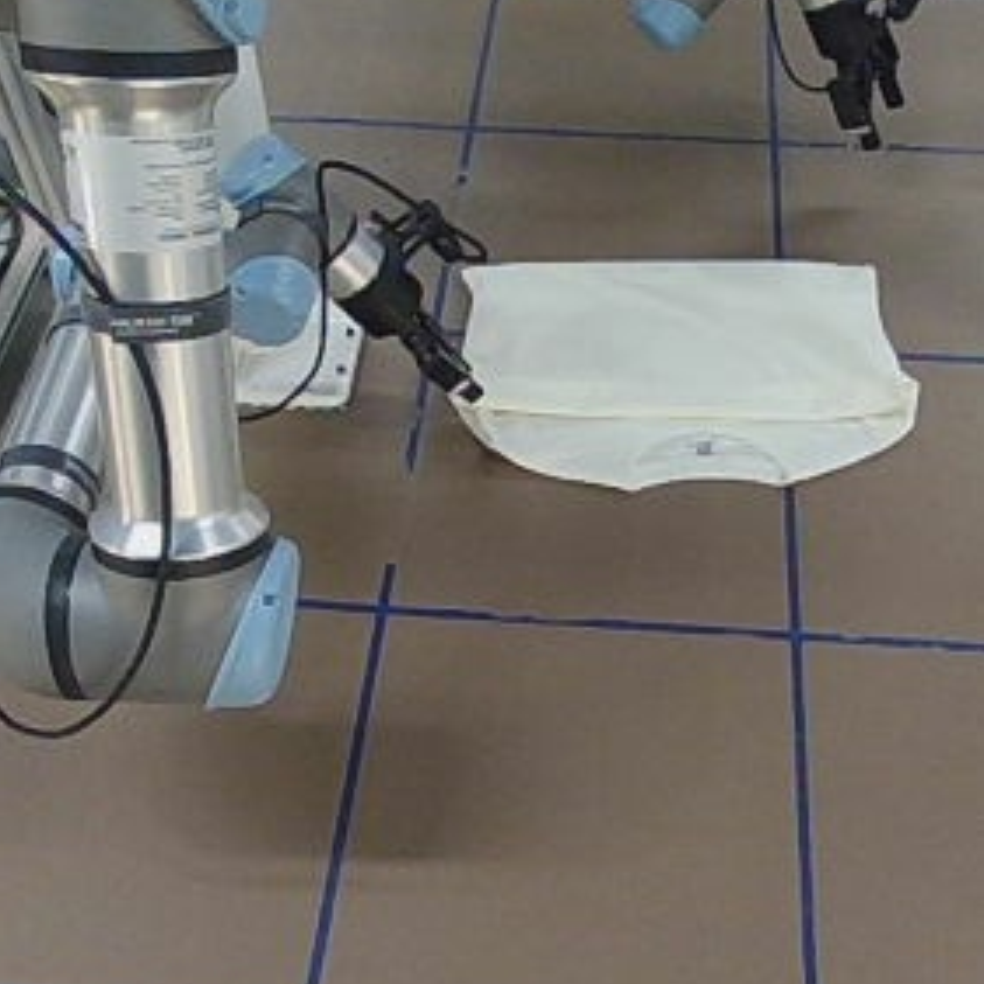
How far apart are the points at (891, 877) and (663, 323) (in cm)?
70.1
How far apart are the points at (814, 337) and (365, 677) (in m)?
0.648
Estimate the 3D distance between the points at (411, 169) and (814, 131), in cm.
53.4
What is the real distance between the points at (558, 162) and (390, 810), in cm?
95.8
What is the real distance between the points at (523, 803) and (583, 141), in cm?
98.2
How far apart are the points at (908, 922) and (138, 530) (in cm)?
67.8
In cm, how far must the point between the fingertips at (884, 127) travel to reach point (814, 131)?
16.7
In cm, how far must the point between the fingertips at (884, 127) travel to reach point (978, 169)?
17.3
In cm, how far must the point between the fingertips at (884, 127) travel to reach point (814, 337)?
32.1
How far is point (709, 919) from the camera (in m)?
1.070
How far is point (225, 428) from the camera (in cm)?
80.9
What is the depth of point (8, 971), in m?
1.041
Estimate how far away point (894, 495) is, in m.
1.340
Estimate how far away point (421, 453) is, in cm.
137.4
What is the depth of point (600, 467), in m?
1.345
